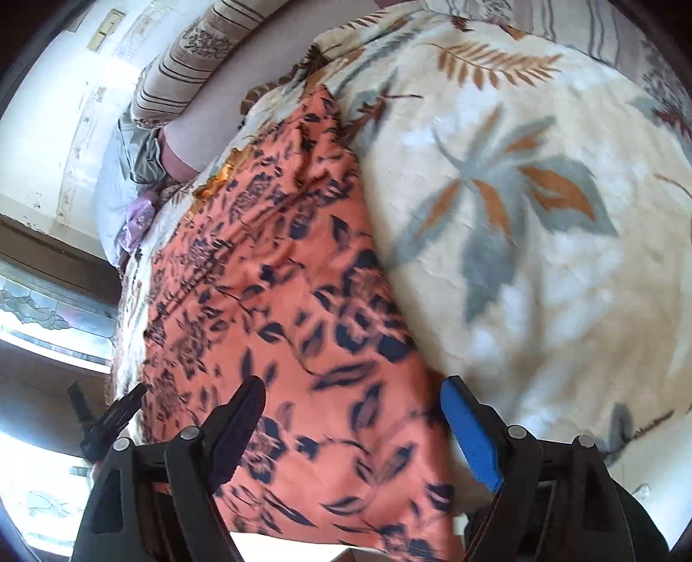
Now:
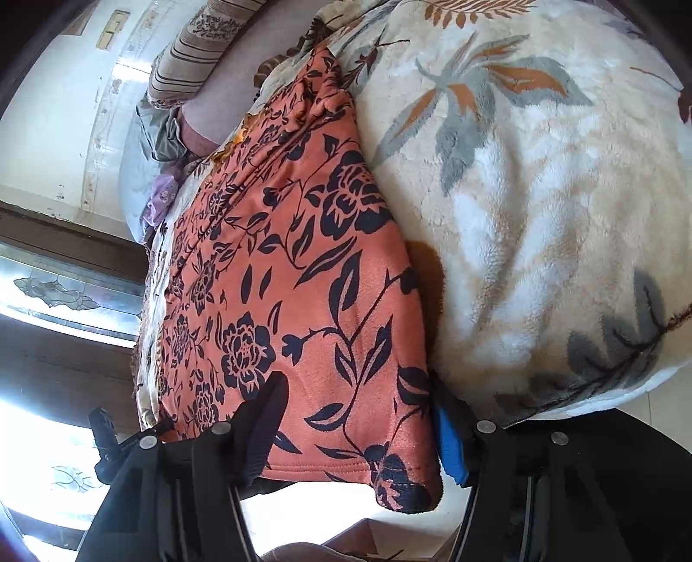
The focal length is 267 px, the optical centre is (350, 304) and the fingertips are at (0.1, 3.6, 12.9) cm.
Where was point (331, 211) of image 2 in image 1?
[347, 323]
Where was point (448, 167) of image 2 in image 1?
[473, 297]
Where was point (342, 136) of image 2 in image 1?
[354, 223]
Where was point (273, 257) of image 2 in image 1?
[277, 349]
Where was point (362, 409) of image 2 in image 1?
[379, 502]
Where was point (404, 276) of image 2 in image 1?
[430, 413]
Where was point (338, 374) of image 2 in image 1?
[358, 476]
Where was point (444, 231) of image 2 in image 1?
[463, 366]
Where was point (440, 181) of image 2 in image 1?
[464, 312]
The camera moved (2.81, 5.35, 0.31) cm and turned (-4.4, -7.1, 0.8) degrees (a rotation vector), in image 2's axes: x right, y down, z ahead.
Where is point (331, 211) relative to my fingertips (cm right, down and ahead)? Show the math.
In image 1: (347, 323)
Lens distortion: small
Without the rotation = (347, 323) rotated by (4.4, 7.1, -0.8) degrees = (380, 302)
Shift in y = 302 - 211 = 91 px
Pixels from centre = 302 - 304 = -2 px
Depth = (focal length × move down - pixels from centre × move ahead) / shift = (267 × 5.35 - (-2) × 0.31) / 91 = (1428.45 - (-0.62)) / 91 = 1429.07 / 91 = 15.7 cm
Right of the camera ≈ -1.2 cm
Down from the camera ≈ -5.7 cm
From the fingertips = (right, down, depth) - fingertips = (-1.2, -5.7, 15.7) - (0.1, 3.6, 12.9) = (-1.3, -9.3, 2.8) cm
Is that point where the fingertips would close? no
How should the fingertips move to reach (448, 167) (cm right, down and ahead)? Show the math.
In image 1: (473, 297)
Lens distortion: too large to triangulate
Depth by eye ≈ 11.2 cm
Right of the camera ≈ 4.8 cm
Down from the camera ≈ -6.7 cm
From the fingertips = (right, down, depth) - fingertips = (4.8, -6.7, 11.2) - (0.1, 3.6, 12.9) = (4.7, -10.3, -1.7) cm
Is that point where the fingertips would close? no
